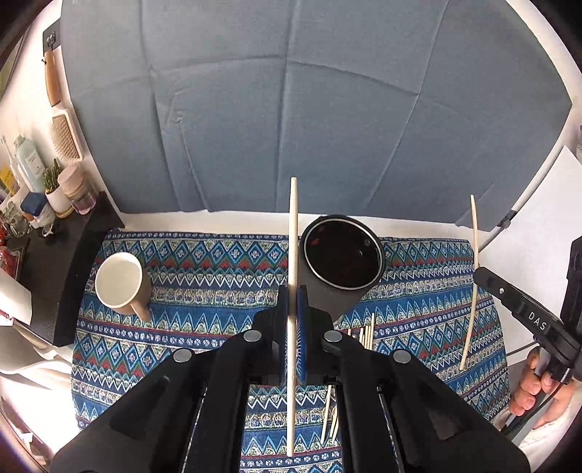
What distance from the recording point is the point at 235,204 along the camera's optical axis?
1.573 ft

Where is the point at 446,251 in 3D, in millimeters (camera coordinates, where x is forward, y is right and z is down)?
(496, 427, 41)

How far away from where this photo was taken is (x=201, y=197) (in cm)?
45.2

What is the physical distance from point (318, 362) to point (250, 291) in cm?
33.0

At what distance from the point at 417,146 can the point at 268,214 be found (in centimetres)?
34.9

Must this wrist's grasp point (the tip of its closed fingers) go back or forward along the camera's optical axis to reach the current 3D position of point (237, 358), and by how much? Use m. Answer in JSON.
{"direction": "back", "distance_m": 0.064}

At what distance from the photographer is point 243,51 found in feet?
0.727

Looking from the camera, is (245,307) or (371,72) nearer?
(371,72)

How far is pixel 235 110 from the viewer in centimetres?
30.0

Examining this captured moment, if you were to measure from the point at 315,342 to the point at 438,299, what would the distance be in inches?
19.24

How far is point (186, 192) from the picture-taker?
0.438 meters

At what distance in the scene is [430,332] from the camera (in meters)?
0.371

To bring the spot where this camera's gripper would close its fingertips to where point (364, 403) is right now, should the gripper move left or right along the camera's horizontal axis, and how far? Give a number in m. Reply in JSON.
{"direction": "right", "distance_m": 0.022}

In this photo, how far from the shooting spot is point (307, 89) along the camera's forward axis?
10.92 inches

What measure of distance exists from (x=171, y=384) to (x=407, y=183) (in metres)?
0.520

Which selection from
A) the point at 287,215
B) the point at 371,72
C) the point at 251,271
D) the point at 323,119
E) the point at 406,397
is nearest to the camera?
the point at 406,397

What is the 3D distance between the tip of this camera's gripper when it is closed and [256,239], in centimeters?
32.3

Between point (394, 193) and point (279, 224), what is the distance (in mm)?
273

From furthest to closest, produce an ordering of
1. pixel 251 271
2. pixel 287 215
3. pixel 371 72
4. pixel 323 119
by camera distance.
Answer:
pixel 287 215
pixel 251 271
pixel 323 119
pixel 371 72

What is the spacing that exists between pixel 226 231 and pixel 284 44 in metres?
0.366

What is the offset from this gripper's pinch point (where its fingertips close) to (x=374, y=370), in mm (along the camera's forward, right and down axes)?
(-65, 31, 12)

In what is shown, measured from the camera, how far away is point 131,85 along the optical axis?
0.743 ft

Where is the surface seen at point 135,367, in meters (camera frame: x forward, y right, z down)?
(0.266, -0.259, 0.222)

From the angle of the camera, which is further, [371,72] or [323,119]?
[323,119]

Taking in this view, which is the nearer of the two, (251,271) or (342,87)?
(342,87)

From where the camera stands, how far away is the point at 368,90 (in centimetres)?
27.3

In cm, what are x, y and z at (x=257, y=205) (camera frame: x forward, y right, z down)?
(48.6, -6.7, -6.9)
